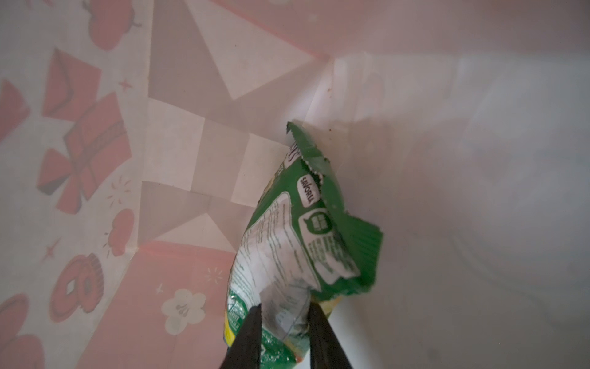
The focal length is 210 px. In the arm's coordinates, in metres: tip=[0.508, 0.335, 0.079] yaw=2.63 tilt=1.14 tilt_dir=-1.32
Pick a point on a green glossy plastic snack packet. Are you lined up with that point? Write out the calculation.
Green glossy plastic snack packet: at (287, 230)
Spot straight below the gripper: (282, 316)
Error right in the image ~ 0.014 m
Error up in the image ~ 0.035 m
Image right, in the arm's axes = (cos(yaw), sin(yaw)) = (cos(2.63), sin(2.63)) = (-0.872, 0.490)
Image up, in the arm's axes = (-sin(yaw), cos(yaw)) = (-0.490, -0.872)
Move = error right * image right + error up * image up = 0.014 * (-0.872, 0.490) + 0.035 * (-0.490, -0.872) = (-0.029, -0.024) m
Goal = tip + move = (0.508, 0.335) + (-0.029, -0.024) = (0.479, 0.311) m
Length of the move = sqrt((-0.029)**2 + (-0.024)**2) = 0.038 m
Lined up (within 0.02 m)? 0.038 >= 0.02, so no
